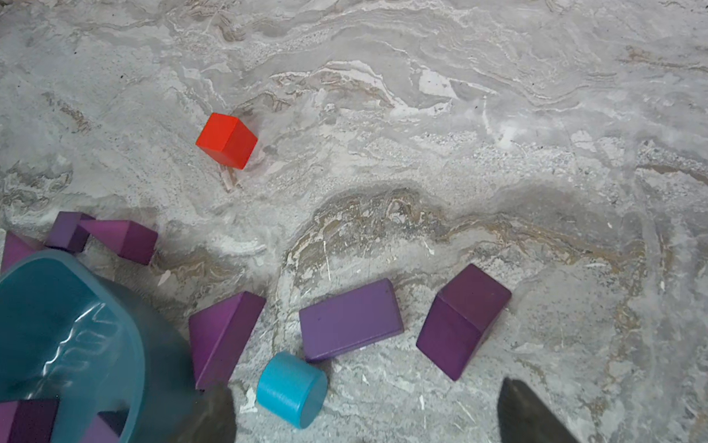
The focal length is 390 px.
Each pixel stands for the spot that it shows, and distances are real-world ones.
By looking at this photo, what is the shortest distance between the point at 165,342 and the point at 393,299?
134 mm

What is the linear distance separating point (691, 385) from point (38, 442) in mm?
393

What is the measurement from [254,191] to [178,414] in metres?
0.15

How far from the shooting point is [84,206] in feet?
1.24

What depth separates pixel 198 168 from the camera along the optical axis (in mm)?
345

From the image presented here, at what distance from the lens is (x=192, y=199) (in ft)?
1.10

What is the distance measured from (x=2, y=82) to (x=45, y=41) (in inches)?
2.93

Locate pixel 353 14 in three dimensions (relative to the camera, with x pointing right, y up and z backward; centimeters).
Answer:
(0.0, 18.2, -34.8)

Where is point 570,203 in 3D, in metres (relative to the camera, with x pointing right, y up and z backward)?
(0.133, 0.011, -0.230)

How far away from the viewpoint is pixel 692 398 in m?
0.18

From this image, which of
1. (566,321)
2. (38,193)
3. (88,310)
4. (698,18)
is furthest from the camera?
(38,193)

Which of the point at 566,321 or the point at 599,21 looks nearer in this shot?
the point at 566,321

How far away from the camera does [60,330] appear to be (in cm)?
31.1

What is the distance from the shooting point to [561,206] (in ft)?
0.76

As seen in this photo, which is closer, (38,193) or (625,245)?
(625,245)

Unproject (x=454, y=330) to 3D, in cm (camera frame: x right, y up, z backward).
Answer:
(5.4, -5.4, -21.1)

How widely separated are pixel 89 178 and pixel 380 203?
0.30 metres

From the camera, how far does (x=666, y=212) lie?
0.21m

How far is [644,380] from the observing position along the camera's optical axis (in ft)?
0.63

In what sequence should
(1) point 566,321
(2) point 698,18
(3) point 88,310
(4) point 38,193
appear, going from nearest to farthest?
(1) point 566,321, (2) point 698,18, (3) point 88,310, (4) point 38,193

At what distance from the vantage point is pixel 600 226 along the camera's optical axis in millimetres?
220

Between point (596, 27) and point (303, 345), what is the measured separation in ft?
0.96
